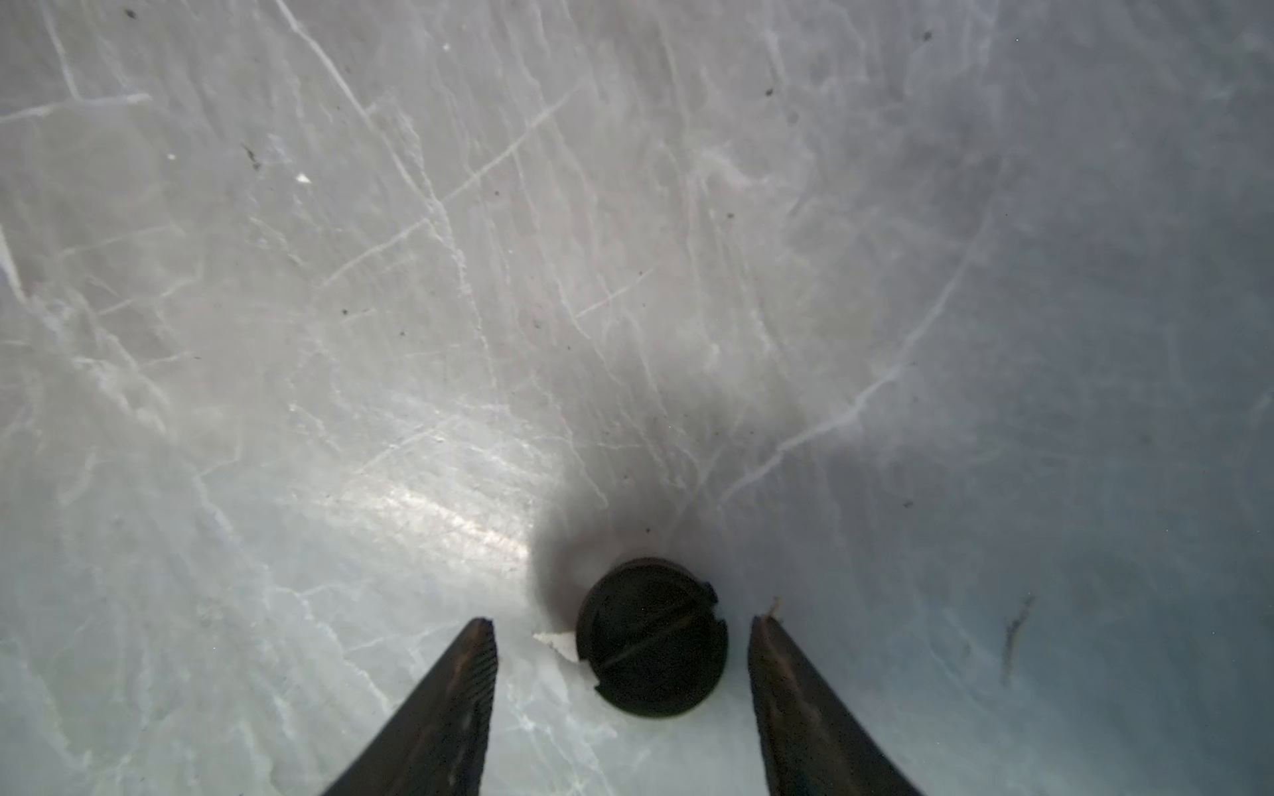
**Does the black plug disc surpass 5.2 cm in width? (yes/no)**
no

